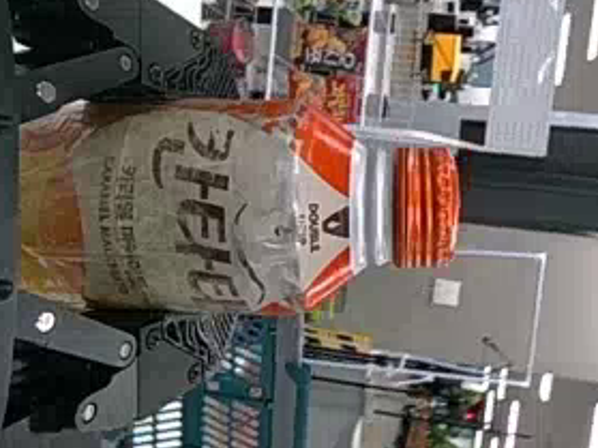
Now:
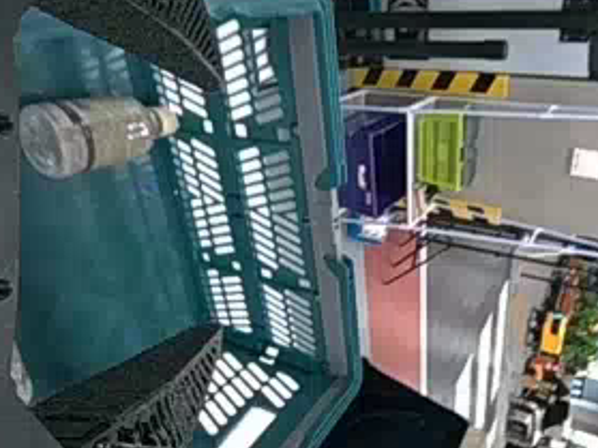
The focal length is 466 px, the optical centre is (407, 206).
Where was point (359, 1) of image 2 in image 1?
hidden
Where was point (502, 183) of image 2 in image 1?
[371, 311]
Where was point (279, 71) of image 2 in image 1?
hidden
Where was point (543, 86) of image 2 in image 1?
hidden
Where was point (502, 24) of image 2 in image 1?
hidden
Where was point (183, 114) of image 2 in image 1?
hidden
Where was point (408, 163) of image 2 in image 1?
hidden
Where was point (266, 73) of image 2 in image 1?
hidden
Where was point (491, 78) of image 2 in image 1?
hidden
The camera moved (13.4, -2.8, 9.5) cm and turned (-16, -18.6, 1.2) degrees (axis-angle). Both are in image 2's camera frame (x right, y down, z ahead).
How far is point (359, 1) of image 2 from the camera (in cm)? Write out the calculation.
In image 1: hidden, so can't triangulate
Estimated depth ≈ 215.7 cm
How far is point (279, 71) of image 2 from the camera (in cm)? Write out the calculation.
In image 1: hidden, so can't triangulate
Estimated depth ≈ 41.9 cm
